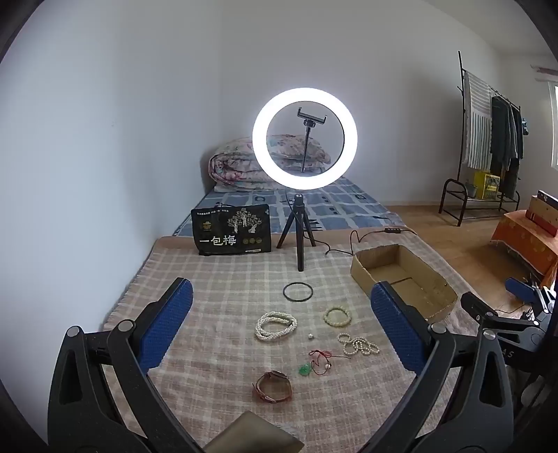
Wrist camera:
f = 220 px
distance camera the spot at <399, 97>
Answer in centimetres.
Approx. 150.1 centimetres

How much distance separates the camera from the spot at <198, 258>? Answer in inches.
Approx. 24.3 inches

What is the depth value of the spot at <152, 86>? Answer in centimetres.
Approx. 55.5 centimetres

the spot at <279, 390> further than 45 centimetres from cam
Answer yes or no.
No

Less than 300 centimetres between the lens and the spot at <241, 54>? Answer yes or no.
Yes

